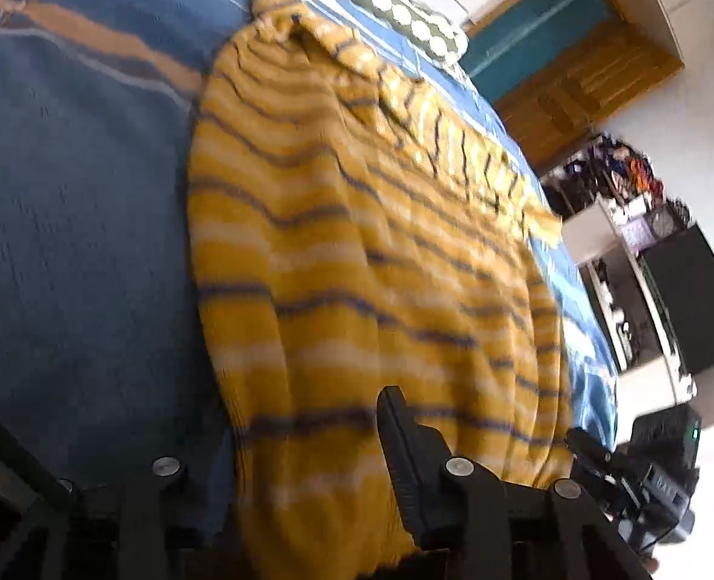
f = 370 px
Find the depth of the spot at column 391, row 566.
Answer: 4.5 in.
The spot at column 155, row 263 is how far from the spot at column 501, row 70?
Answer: 140.9 in.
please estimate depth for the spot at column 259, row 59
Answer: 8.4 in.
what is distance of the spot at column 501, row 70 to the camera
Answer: 108.4 in.
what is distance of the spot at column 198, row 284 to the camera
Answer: 4.3 in.
